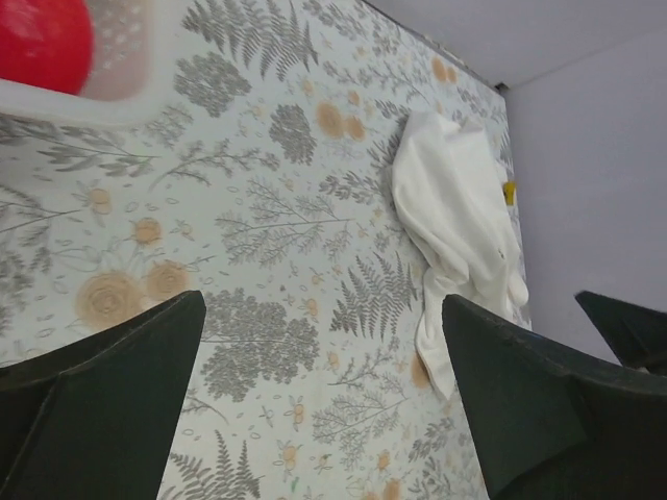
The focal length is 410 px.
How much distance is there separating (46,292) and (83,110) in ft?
0.37

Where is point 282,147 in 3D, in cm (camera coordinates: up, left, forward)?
(10.2, 4.1, 39.2)

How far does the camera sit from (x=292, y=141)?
401 mm

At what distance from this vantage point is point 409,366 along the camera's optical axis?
48.4cm

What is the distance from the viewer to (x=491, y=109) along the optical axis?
0.75 m

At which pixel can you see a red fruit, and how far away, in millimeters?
(42,42), 187 millimeters

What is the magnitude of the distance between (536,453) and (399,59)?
22.30 inches

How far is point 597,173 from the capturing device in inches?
28.44

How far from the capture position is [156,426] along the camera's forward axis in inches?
4.37

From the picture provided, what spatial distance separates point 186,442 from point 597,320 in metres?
0.39

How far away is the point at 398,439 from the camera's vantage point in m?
0.46

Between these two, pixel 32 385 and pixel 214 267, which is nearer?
pixel 32 385

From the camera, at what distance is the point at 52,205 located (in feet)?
0.83

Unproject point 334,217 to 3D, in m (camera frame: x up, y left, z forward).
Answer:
(0.038, -0.009, 0.429)

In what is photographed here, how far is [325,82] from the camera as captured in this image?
446 millimetres

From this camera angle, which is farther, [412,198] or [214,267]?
[412,198]

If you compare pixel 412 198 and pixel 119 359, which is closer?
pixel 119 359

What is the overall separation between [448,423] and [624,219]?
48.0 centimetres
